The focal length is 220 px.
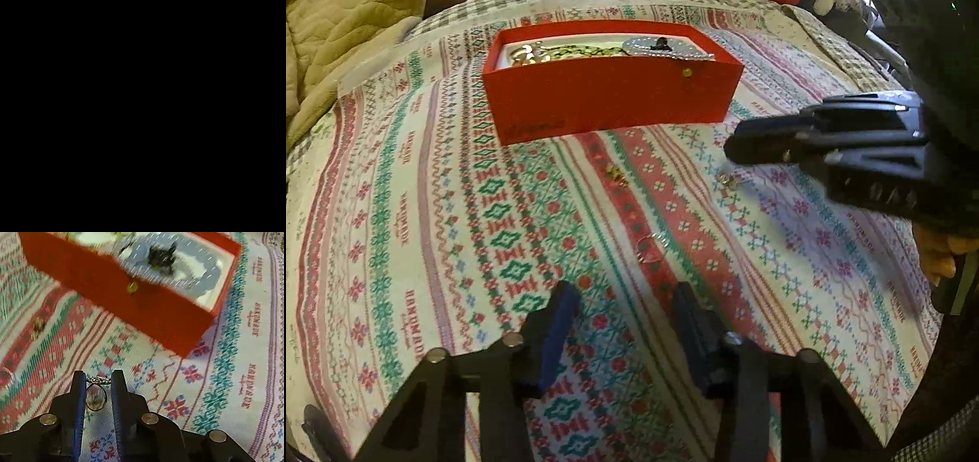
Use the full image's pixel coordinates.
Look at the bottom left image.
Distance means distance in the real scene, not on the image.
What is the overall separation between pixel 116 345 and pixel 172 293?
0.059 m

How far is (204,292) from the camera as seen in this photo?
0.474 feet

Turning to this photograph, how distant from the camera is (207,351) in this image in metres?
0.169

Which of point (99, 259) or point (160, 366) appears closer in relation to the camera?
point (99, 259)

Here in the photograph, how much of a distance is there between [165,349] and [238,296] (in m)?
0.101

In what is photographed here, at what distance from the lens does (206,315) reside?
11.9cm

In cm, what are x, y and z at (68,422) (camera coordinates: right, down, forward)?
(-2.7, 3.0, 7.8)

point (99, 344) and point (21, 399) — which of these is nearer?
point (21, 399)

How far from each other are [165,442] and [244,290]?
0.187m

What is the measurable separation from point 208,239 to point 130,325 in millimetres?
101

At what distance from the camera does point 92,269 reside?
0.140m

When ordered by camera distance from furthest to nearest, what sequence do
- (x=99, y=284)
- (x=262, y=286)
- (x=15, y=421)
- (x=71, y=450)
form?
(x=262, y=286) → (x=99, y=284) → (x=15, y=421) → (x=71, y=450)

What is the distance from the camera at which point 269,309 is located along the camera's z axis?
7.62 inches

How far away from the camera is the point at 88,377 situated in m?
0.145

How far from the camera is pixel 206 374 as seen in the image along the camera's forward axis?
0.157 metres

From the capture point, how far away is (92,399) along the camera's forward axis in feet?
0.461

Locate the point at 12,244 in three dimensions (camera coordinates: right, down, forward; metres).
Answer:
(-0.141, -0.114, 0.195)

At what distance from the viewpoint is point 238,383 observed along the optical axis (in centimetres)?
15.5

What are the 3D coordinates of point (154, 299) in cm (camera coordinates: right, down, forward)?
(0.8, -2.8, 13.2)

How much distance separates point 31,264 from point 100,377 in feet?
0.431

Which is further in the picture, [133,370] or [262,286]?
[262,286]

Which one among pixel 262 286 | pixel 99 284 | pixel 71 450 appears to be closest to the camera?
pixel 71 450
